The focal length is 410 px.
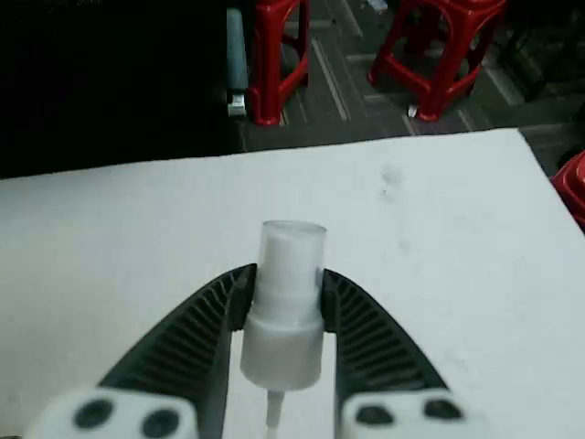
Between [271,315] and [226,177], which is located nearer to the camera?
[271,315]

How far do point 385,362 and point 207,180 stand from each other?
1.178 feet

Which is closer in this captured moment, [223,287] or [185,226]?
[223,287]

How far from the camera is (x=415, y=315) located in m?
0.376

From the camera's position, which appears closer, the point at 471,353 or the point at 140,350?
the point at 140,350

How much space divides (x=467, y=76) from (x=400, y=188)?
3.906ft

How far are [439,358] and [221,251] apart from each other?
21.7 cm

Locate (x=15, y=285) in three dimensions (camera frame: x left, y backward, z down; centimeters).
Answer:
(24.8, -35.7, 5.7)

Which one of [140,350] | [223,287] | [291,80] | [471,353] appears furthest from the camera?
[291,80]

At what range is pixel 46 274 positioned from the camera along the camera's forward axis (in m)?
0.364

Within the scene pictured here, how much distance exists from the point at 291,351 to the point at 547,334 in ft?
1.128

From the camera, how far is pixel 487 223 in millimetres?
430

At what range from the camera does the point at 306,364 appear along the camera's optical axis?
13.2cm

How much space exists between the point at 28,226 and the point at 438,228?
15.57 inches

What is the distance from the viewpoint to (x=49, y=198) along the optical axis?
1.312 ft

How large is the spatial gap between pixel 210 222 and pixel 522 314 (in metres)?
0.307

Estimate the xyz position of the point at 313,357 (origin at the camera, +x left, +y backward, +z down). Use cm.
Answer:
(-0.4, -13.4, 4.4)

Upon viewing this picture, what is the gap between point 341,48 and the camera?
1587 millimetres

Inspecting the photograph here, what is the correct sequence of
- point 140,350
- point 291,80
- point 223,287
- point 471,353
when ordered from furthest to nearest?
1. point 291,80
2. point 471,353
3. point 223,287
4. point 140,350

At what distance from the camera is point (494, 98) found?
1538mm

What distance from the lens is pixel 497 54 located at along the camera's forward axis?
1.657 meters

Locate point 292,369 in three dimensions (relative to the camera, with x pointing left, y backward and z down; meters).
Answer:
(0.003, -0.130, 0.047)

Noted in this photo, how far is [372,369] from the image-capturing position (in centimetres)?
9.0
